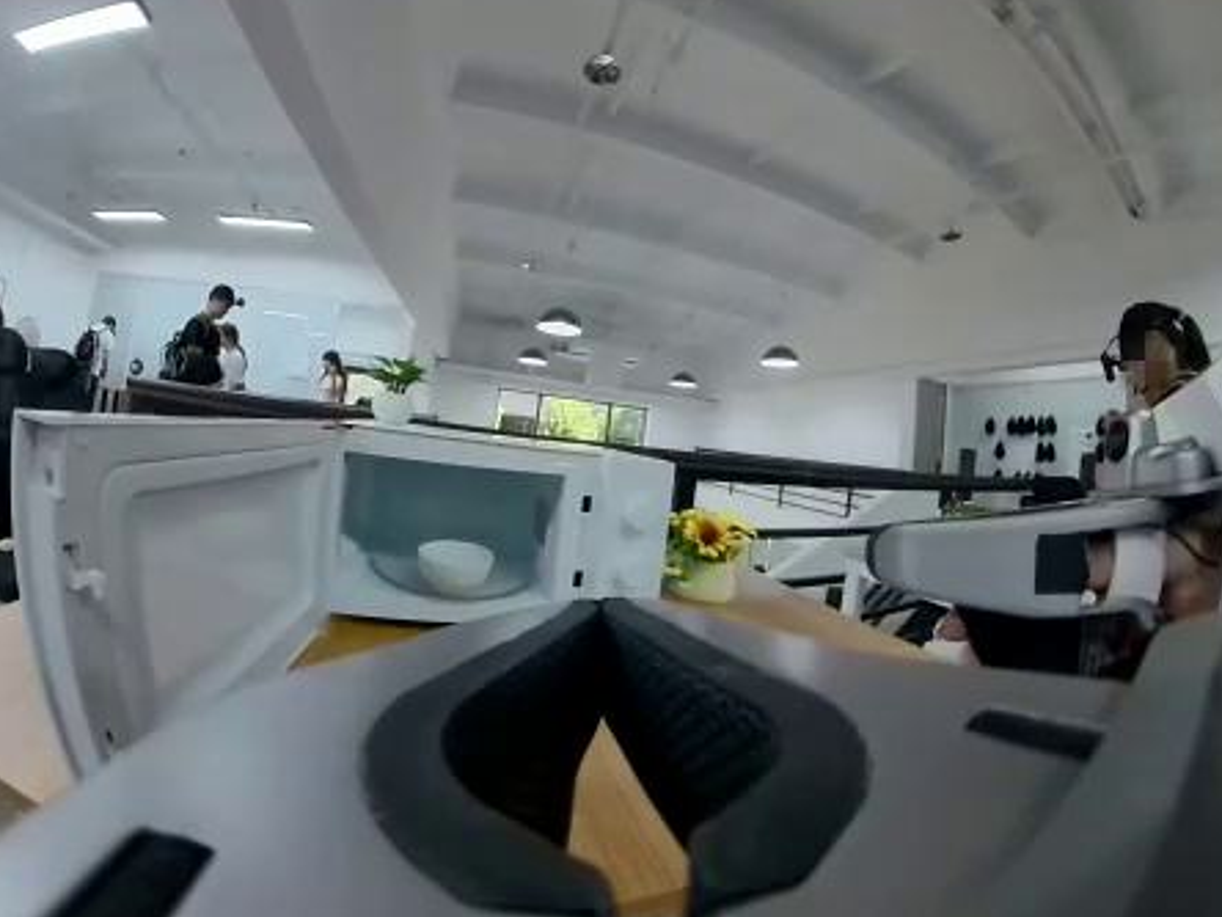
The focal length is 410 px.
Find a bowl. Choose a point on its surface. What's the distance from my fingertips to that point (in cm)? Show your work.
Where the fingertips would meet: pixel (625, 594), depth ≈ 11.0 cm
Bowl: pixel (455, 565), depth ≈ 49.6 cm
Forward = object depth − fingertip depth = 49.6 − 11.0 = 38.6 cm
Right of the fingertips ≈ -18.9 cm
Down from the fingertips ≈ 15.5 cm
Distance = √(forward² + right² + down²) = √(38.6² + (-18.9)² + 15.5²) = 45.7 cm
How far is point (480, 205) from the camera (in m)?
4.300
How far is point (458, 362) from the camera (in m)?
5.961
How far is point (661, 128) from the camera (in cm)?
320.2
